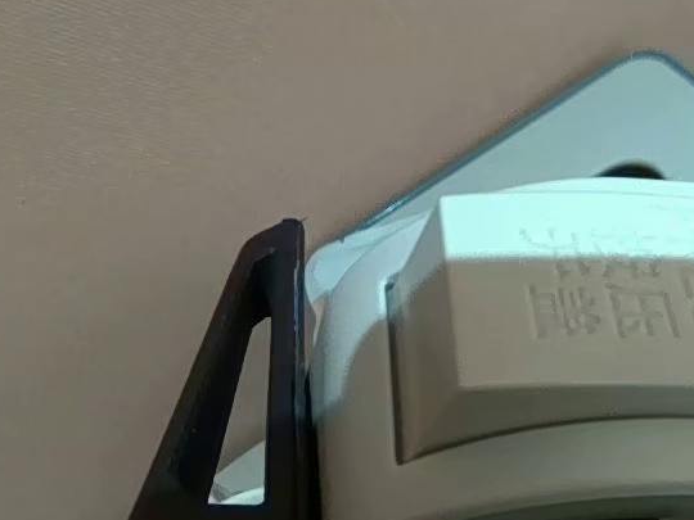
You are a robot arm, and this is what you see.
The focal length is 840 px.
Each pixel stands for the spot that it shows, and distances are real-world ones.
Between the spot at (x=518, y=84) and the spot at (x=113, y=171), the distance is 18.0 cm.
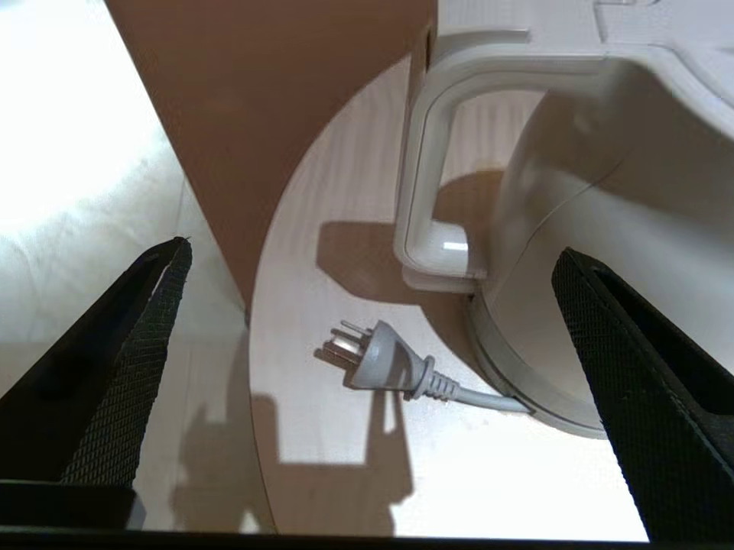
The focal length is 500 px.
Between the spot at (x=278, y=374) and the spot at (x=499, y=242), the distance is 14.9 cm.
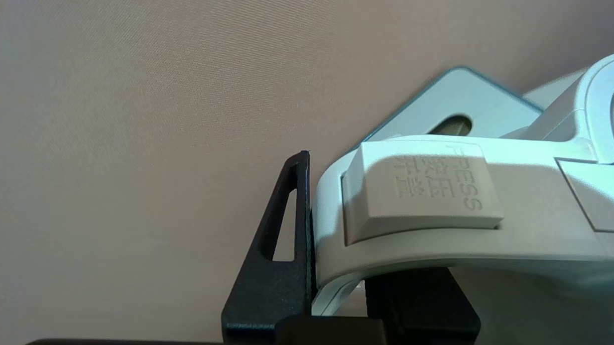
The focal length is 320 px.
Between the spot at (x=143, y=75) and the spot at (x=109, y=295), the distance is 26.6 cm.
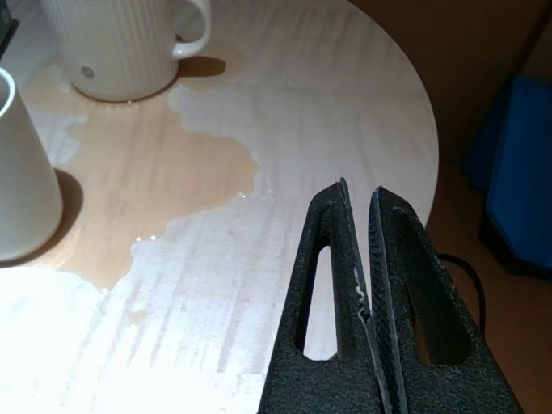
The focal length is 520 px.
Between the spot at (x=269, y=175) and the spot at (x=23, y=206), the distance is 15.3 cm.
